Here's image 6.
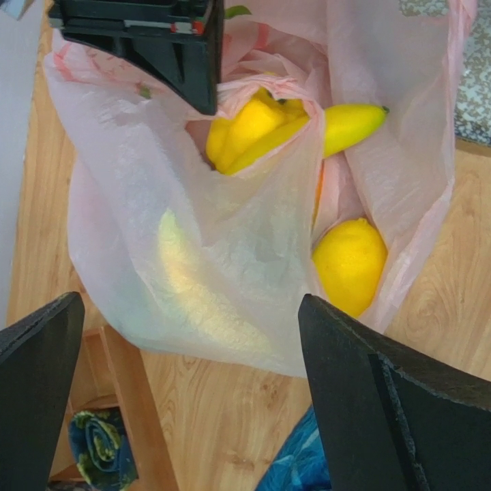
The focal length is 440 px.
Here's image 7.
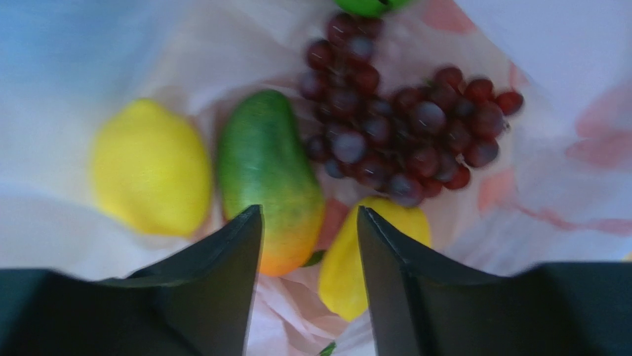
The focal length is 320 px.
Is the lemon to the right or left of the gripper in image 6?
right
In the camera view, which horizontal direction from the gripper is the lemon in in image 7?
left
